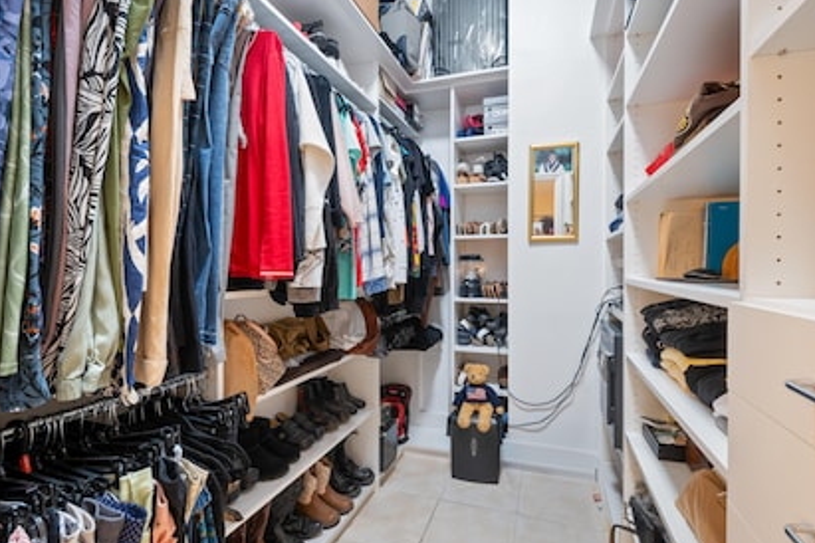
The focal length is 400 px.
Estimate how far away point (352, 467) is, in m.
1.914
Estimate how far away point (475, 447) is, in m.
2.012
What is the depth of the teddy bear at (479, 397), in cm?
212.7
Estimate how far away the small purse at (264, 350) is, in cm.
124.4
